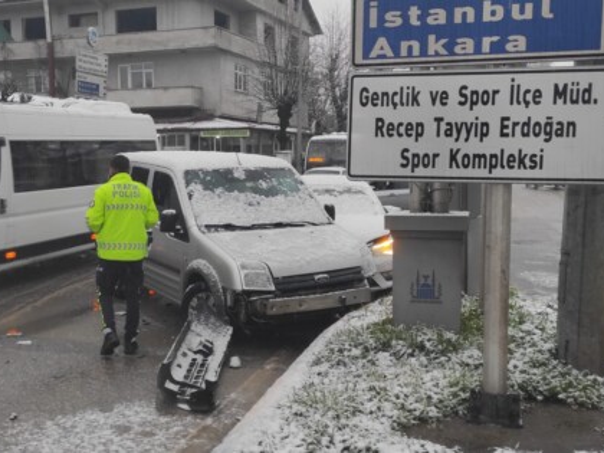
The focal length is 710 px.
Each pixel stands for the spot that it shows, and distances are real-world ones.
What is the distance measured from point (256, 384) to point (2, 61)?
42.5 meters

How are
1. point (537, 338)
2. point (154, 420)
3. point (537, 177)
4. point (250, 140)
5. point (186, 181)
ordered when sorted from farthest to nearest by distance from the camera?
point (250, 140)
point (186, 181)
point (537, 338)
point (154, 420)
point (537, 177)

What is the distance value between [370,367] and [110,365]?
2.31 m

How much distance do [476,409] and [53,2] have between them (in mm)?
43887

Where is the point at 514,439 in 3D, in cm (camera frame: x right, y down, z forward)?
(116, 117, 399)

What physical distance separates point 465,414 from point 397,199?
10.2m

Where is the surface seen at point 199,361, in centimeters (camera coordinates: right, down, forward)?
(-83, 109, 566)

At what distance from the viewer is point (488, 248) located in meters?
4.09

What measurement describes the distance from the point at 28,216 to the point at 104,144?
83.8 inches

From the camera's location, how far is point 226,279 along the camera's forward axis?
6382mm

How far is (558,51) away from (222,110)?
3766 centimetres

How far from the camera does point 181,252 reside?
715 centimetres

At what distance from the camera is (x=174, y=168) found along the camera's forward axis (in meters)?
7.75

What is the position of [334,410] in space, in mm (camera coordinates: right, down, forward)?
(189, 1095, 4238)

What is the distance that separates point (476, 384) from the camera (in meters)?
4.60

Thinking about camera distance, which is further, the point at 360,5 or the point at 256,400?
the point at 256,400

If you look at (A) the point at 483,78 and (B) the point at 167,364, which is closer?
(A) the point at 483,78

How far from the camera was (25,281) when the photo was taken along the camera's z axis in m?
9.52

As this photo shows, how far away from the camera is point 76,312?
7.84 meters

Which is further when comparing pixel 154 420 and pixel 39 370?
pixel 39 370

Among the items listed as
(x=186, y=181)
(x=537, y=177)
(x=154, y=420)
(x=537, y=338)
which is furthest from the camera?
(x=186, y=181)

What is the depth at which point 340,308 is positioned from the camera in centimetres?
663

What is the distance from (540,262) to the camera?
38.2 feet
